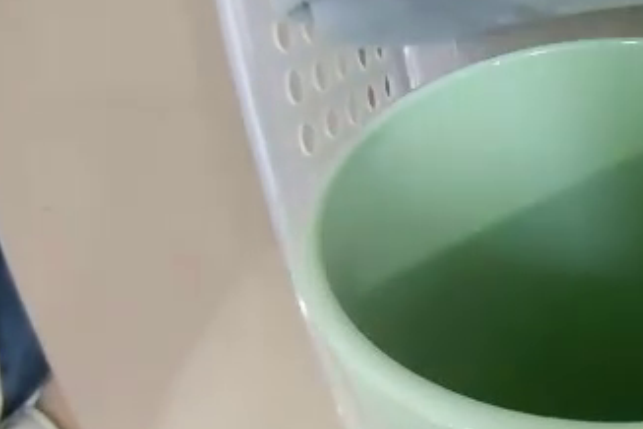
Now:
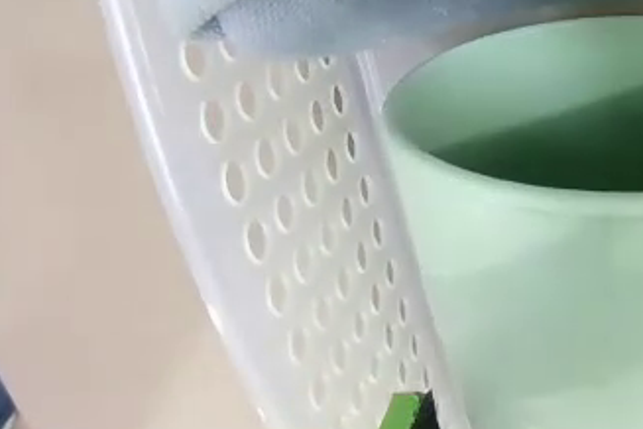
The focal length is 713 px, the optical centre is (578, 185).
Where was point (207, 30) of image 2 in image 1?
[298, 11]
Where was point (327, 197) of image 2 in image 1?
hidden
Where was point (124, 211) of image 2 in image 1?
[183, 183]
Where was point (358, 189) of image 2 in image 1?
hidden
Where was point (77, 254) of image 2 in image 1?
[133, 223]
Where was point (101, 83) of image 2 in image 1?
[172, 68]
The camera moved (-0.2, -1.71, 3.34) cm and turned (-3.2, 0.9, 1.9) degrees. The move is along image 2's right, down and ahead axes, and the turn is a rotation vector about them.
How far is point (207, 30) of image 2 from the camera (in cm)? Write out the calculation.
Same point in image 1: (298, 11)
Lens distortion: too large to triangulate
Depth by eye ≈ 10.2 cm
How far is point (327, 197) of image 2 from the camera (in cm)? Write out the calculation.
Same point in image 1: hidden, so can't triangulate
Depth by eye ≈ 15.2 cm
